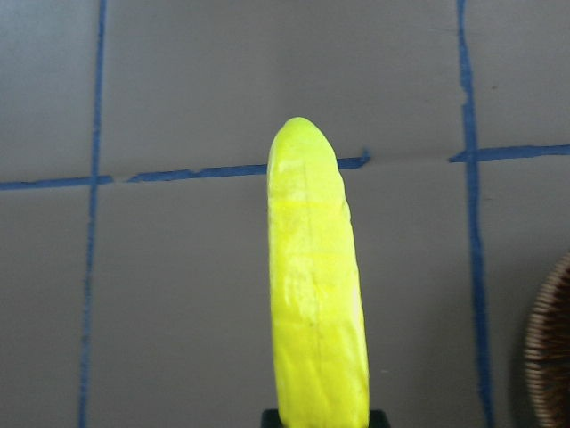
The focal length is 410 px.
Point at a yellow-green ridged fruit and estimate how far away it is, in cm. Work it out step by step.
Pixel: (317, 320)
Edge pixels: (270, 276), (357, 271)
Size in pixels = sqrt((357 - 270)**2 + (276 - 271)**2) = 87 px
Real size ~ 2.6 cm
Distance = focal length * real size / size in pixels = 410 * 2.6 / 87 = 12.3 cm
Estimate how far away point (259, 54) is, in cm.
42.4
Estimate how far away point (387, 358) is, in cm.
35.1
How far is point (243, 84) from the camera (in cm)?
42.6
